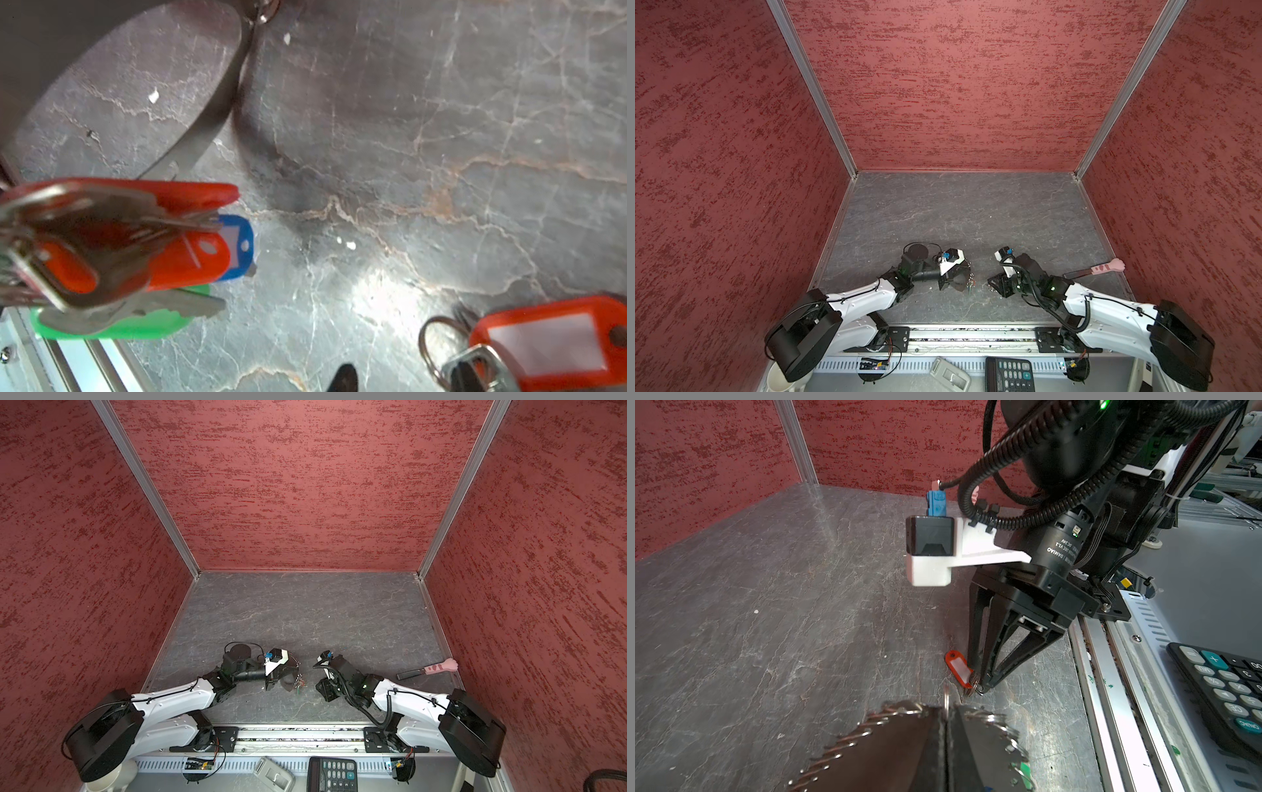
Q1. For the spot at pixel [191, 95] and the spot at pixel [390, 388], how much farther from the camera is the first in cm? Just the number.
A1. 8.8

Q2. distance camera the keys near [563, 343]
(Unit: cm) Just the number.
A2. 10.1

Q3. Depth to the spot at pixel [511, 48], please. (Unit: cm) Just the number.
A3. 11.5

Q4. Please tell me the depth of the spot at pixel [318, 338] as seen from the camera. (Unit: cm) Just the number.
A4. 15.8

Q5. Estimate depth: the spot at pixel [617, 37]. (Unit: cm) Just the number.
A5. 9.5

